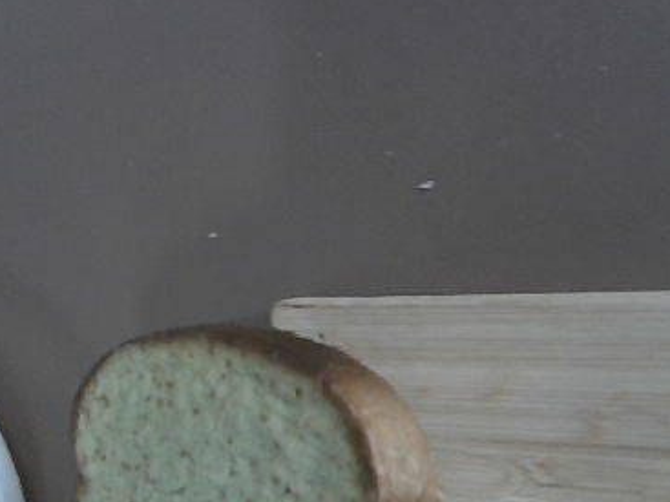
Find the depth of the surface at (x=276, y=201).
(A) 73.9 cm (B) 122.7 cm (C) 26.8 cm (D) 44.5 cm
C
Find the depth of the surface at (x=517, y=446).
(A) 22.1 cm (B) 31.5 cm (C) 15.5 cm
A
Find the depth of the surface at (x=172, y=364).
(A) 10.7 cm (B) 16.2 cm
B
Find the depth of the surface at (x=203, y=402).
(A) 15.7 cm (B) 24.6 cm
A
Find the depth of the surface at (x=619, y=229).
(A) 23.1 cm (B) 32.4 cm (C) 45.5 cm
A
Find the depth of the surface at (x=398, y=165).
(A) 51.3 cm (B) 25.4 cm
B
